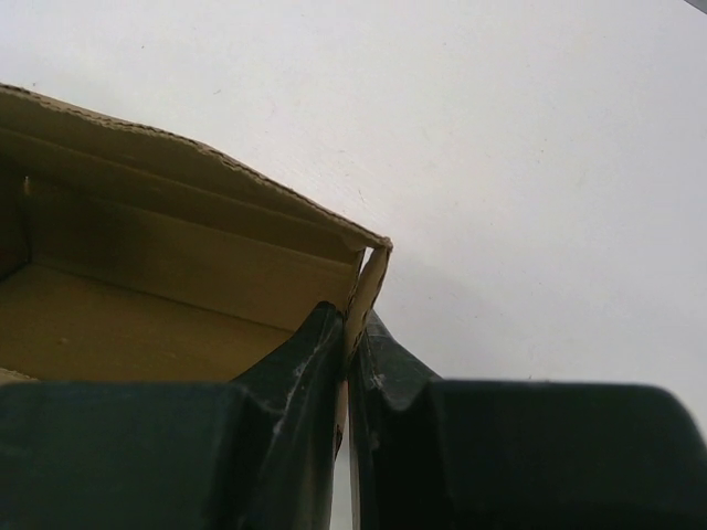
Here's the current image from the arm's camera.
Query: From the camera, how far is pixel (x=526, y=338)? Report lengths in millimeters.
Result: 260mm.
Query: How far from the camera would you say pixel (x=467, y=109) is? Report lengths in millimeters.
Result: 291mm.
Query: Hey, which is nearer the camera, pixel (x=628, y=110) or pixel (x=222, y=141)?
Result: Pixel (x=222, y=141).
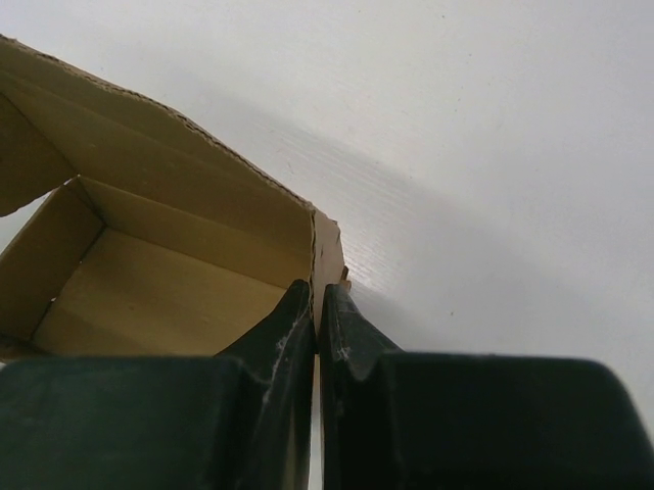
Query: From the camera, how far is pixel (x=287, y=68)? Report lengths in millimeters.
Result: 289mm.
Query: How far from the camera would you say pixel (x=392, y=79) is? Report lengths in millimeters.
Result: 285mm.
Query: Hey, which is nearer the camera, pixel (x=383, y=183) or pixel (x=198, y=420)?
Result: Pixel (x=198, y=420).
